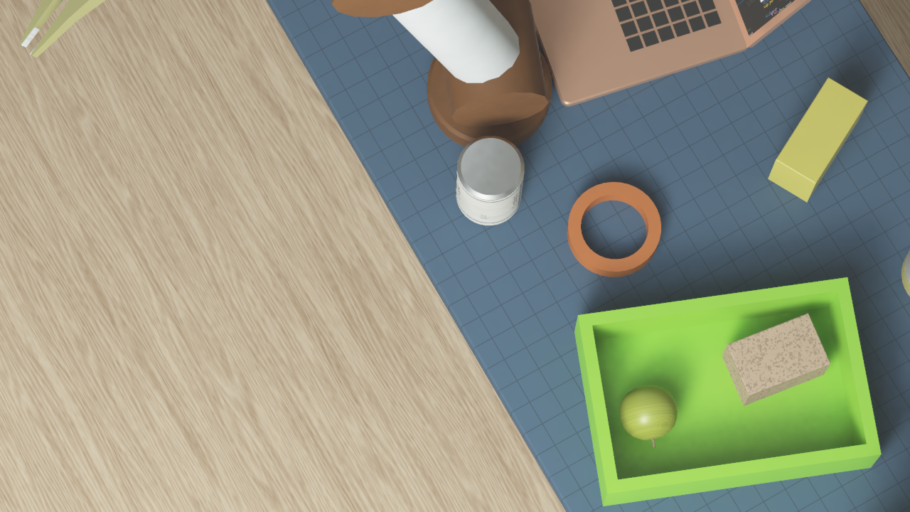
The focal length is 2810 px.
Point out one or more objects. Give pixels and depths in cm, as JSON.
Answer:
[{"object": "can", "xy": [490, 180], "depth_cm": 307.6}]

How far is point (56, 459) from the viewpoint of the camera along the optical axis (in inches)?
150.04

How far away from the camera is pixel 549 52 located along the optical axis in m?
3.220

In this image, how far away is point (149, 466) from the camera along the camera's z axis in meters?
3.810

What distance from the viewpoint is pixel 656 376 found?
3.130 meters

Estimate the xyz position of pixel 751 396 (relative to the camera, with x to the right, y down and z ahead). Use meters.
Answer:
(0.325, 0.154, 3.080)

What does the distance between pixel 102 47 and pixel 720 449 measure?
4.183ft

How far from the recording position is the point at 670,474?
3.027 metres

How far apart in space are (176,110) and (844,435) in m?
1.236

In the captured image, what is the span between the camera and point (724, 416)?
10.231 ft

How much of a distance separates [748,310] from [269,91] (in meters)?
1.067

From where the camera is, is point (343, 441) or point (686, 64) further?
point (343, 441)

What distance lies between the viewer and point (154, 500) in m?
3.798

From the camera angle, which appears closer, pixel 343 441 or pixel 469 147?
pixel 469 147

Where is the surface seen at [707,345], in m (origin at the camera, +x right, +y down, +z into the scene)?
(0.282, 0.100, 3.140)

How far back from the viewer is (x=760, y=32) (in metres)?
3.202

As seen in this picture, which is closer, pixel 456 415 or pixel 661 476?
pixel 661 476

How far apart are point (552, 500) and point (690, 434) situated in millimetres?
716
